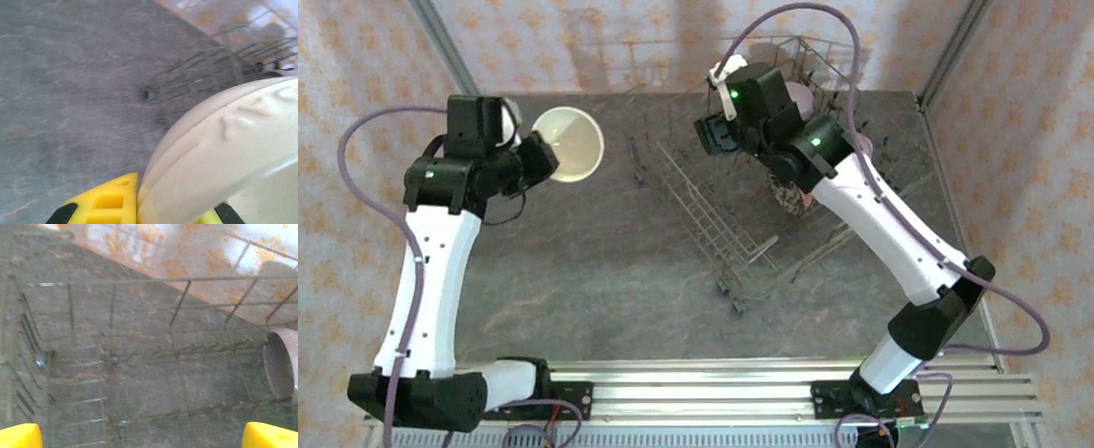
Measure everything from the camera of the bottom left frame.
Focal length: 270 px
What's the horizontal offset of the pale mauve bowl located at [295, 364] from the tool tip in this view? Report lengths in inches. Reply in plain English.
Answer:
The horizontal offset in the image from the tool tip to the pale mauve bowl located at [295, 364] is 7.9 in right.
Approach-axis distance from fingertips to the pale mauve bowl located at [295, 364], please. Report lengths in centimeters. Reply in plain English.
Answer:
Ignoring sideways offset, the pale mauve bowl located at [295, 364] is ahead of the fingertips along the approach axis by 23.2 cm.
